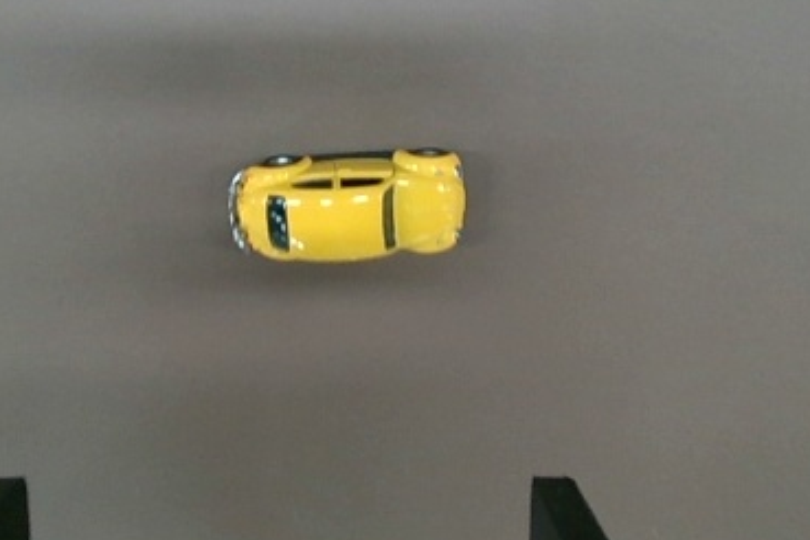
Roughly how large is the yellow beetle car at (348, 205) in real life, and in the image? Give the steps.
Physical span ≈ 10.9 cm
Opposite edges: (229, 211), (463, 200)
Apparent span = √((463 − 229)² + (211 − 200)²) = 234 px
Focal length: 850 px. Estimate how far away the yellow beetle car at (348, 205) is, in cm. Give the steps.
Depth = focal length × physical span ÷ apparent span = 850 × 10.9 ÷ 234 = 39.6 cm
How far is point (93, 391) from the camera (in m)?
0.441
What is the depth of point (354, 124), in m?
0.400
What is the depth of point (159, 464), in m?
0.456
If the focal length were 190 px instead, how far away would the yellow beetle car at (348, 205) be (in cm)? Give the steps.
Depth = focal length × physical span ÷ apparent span = 190 × 10.9 ÷ 234 = 8.9 cm
